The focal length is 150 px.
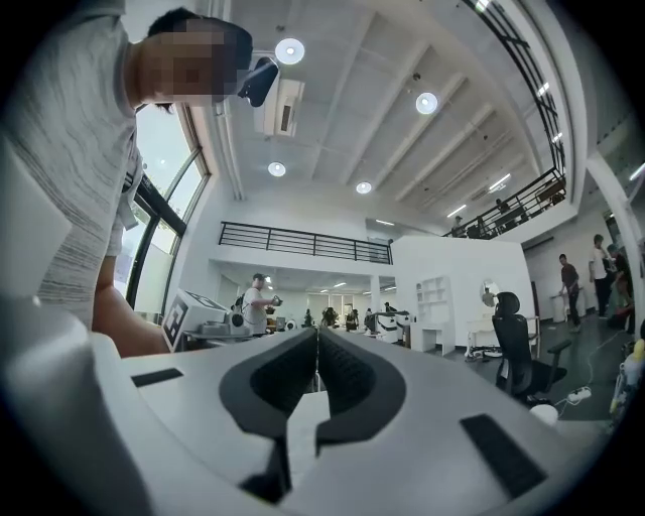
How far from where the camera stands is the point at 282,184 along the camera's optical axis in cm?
538.5

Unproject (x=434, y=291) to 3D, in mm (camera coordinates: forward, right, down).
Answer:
(3393, 2980, 977)

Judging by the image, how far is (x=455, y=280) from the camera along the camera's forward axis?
116.88 inches

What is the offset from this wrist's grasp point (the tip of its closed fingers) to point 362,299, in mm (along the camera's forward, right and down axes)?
(6024, 1726, 1852)

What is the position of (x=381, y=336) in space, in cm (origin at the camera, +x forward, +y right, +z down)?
(353.5, 156.5, 212.9)

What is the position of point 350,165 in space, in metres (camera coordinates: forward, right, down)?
(4.865, 1.014, -3.139)

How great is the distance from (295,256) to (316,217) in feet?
5.47

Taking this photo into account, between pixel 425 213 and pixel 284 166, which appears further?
pixel 425 213

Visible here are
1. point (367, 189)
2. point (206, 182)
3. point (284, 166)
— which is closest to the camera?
point (206, 182)

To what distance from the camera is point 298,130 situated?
3.63m

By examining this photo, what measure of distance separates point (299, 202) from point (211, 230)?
309.1cm

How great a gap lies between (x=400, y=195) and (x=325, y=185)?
326.2cm

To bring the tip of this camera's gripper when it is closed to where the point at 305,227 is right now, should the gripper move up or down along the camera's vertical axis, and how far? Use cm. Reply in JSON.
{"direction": "up", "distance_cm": 98.9}

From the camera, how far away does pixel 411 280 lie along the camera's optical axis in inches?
169.57

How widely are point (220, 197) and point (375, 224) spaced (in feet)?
19.35

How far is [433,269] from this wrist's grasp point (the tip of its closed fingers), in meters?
4.70

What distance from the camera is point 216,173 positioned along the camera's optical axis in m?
3.68

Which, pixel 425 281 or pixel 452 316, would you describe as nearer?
pixel 452 316

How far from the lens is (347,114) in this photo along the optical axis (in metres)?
3.27

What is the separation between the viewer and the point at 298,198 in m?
5.37

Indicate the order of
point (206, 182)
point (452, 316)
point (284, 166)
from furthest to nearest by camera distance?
point (284, 166) > point (206, 182) > point (452, 316)

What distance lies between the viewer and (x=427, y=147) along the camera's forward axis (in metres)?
3.80

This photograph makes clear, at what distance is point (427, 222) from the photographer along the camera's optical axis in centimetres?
642.9

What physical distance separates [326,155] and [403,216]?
4.20 meters

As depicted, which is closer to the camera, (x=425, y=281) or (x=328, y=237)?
(x=425, y=281)

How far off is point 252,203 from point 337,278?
13.358 ft

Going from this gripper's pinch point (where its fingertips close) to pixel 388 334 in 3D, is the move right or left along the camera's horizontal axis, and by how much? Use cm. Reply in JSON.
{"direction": "right", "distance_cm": 177.8}
